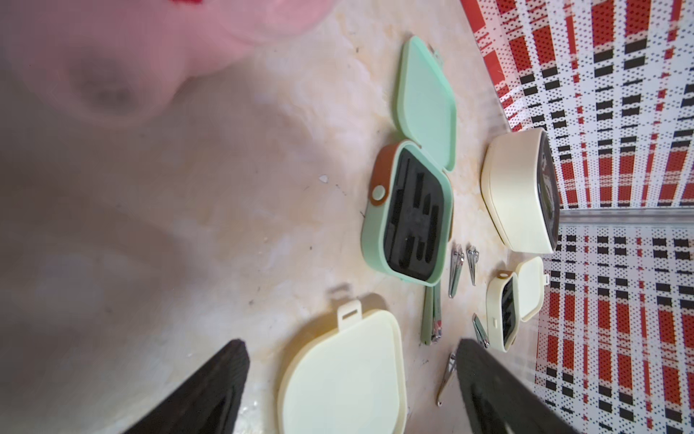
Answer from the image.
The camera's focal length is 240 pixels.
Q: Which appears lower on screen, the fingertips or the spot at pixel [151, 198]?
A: the fingertips
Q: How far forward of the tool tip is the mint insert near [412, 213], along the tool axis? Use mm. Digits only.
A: 137
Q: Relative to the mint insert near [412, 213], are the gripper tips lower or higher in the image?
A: lower
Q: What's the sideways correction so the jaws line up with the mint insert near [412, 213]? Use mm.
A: 59 to the right
